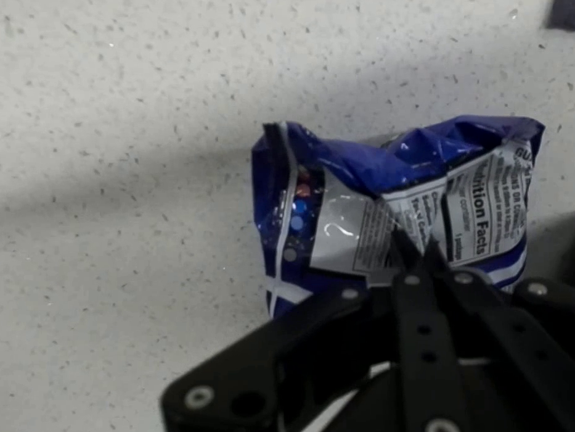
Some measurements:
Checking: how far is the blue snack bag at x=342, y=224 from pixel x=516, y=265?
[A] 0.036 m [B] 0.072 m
[B] 0.072 m
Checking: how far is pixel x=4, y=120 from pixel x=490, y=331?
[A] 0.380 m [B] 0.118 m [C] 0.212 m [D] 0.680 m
[C] 0.212 m
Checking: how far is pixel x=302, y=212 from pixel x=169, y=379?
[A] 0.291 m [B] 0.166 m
[B] 0.166 m
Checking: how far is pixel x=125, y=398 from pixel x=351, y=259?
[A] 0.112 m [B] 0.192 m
[B] 0.192 m
